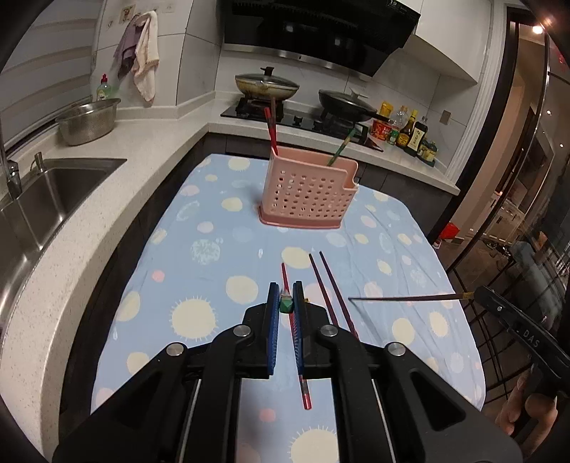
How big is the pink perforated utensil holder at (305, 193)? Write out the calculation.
Physical span ~ 15.8 cm
Opposite edges: (302, 227), (317, 152)
Span in pixels = sqrt((317 - 302)**2 + (227 - 152)**2) = 76 px
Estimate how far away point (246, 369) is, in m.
0.06
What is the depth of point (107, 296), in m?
0.24
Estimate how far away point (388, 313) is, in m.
0.34
